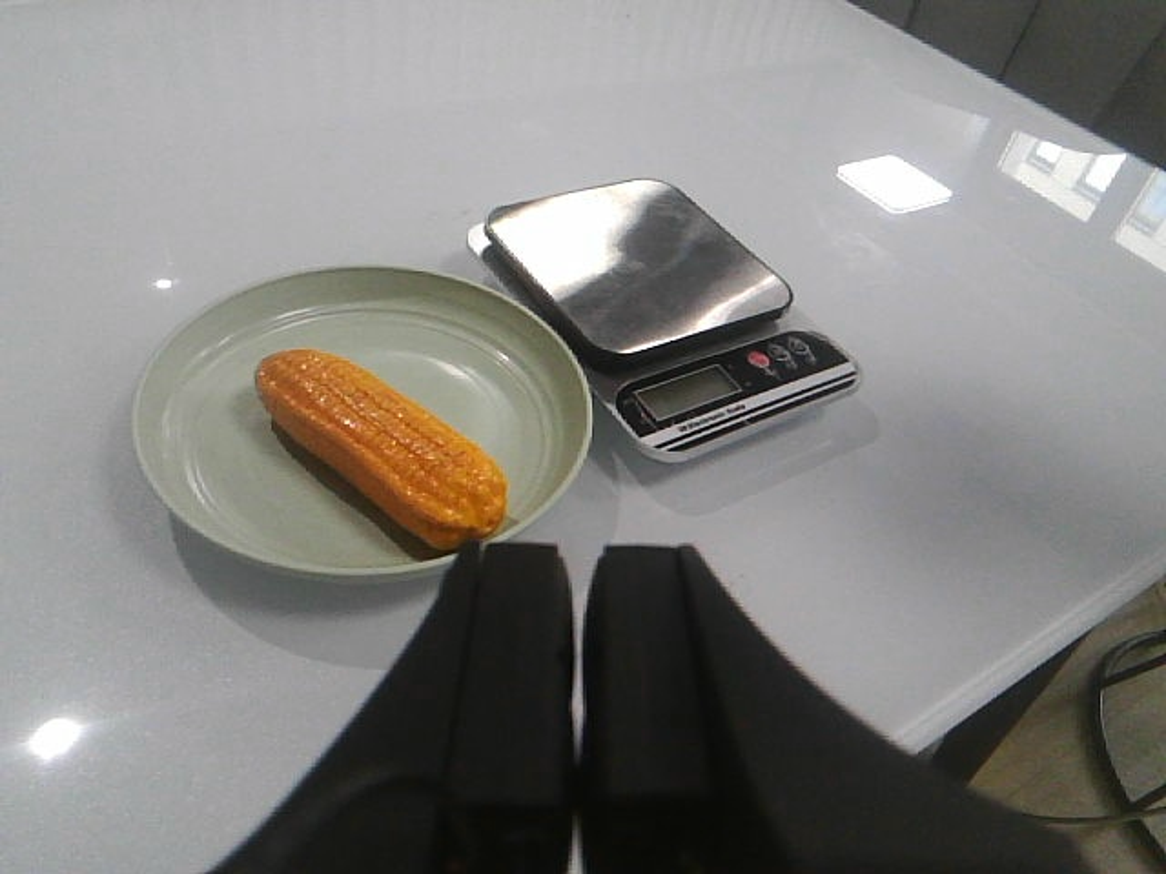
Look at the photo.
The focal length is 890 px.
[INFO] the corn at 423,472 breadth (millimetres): 43
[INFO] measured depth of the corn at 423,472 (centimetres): 35.9
